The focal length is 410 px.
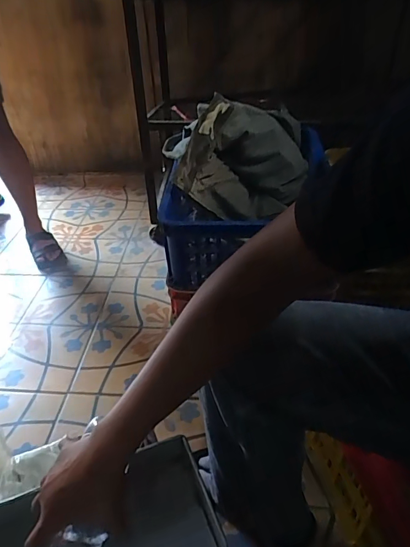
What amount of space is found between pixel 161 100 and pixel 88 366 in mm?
1146

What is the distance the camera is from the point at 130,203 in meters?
1.915

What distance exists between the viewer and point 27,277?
153.1 cm

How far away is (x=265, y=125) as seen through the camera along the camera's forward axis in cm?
100.3

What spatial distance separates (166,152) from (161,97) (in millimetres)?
822

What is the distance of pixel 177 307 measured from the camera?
100.7 cm

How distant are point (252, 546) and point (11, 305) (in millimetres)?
1071

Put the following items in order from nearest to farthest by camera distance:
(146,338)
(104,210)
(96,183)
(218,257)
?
1. (218,257)
2. (146,338)
3. (104,210)
4. (96,183)

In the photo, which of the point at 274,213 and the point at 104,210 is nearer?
the point at 274,213

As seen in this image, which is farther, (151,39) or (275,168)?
(151,39)

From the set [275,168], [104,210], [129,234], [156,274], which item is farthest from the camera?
[104,210]

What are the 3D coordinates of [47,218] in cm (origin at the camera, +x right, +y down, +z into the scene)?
(-73.1, -25.5, 188.3)

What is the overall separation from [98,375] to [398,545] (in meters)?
0.792

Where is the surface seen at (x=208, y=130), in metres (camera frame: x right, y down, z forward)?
(0.008, -0.337, 0.960)

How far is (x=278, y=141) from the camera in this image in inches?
40.16

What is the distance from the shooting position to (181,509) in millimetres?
581

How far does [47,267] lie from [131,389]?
1.247 meters

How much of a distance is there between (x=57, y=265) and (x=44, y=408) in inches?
25.72

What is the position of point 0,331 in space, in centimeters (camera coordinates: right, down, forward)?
(-65.0, 18.5, 129.0)

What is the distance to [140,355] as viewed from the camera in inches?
46.48

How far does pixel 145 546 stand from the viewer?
0.546 metres

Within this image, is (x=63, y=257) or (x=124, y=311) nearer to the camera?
(x=124, y=311)

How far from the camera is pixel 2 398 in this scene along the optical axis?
108.4 cm
